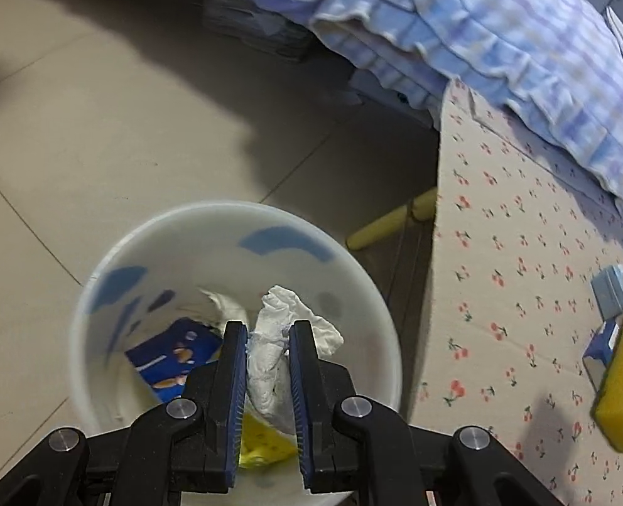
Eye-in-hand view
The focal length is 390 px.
From the camera's point of view, is the white bin at (93,308) more than 9.2 inches away? -> no
Which object has the greater depth, the surface at (92,326) or the surface at (204,376)? Answer in a sentence. -> The surface at (92,326) is further away.
The surface at (263,272) further away than the surface at (56,333)? -> no
Is it the case that the surface at (44,37) lies farther from the camera than the surface at (373,349)? -> yes
What is the depth value of the surface at (450,188)? Tell me briefly. -> 12.1 inches, roughly.
Kindly provide the distance between the surface at (450,188) and the surface at (56,333). Answer in a sentence. -> My estimate is 18.9 inches.
Estimate the true distance between the surface at (92,326) and the white bin at (93,308). Tell me briefly. -> About 0.4 inches, straight-line.
